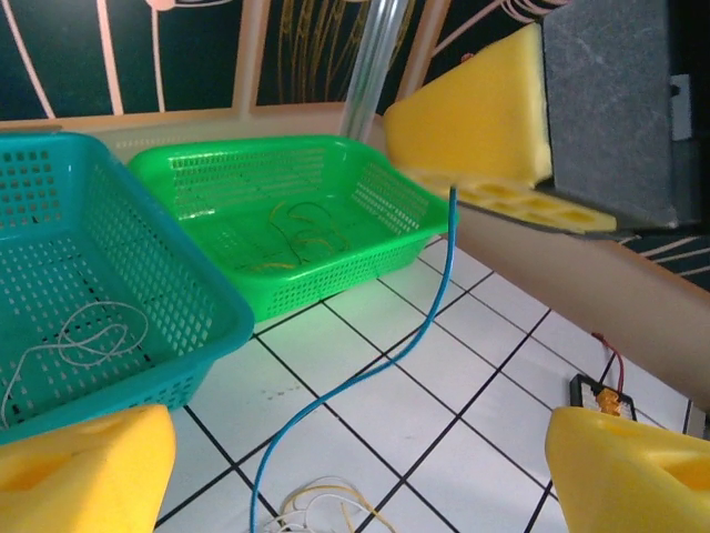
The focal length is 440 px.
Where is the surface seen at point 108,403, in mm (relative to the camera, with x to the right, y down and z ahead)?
(-139, 77, 248)

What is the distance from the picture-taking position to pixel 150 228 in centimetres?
40.3

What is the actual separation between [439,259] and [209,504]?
0.470 metres

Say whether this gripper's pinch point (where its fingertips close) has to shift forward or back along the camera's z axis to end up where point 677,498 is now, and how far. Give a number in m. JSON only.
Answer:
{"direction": "back", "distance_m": 0.034}

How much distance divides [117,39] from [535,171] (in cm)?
53.7

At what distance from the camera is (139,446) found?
3.15 inches

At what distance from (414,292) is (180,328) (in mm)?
312

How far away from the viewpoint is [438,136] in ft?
0.341

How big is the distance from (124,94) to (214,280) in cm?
31.4

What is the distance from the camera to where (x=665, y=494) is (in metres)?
0.061

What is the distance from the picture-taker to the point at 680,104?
0.101 metres

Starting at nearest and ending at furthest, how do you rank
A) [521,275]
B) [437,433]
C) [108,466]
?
[108,466] < [437,433] < [521,275]

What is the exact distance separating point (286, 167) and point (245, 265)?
0.622 feet

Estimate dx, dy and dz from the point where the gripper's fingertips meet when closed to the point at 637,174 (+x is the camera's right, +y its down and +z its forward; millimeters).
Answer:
(62, -55, 3)

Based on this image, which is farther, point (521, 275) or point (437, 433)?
point (521, 275)

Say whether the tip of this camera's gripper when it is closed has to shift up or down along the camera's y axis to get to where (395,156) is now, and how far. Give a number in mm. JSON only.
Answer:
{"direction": "up", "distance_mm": 63}

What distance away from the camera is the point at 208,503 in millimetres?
318

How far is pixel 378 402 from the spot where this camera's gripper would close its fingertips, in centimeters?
35.2

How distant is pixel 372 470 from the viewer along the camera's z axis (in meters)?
0.373

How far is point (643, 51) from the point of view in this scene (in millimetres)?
95

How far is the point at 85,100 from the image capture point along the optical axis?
48.8cm

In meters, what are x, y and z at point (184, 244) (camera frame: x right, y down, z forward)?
(-0.144, -0.021, 0.375)

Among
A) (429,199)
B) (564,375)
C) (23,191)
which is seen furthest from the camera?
(429,199)

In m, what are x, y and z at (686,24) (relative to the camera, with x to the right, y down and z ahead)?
(0.078, -0.057, 0.102)

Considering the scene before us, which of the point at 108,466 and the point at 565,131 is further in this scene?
the point at 565,131

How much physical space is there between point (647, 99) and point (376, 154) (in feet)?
1.978
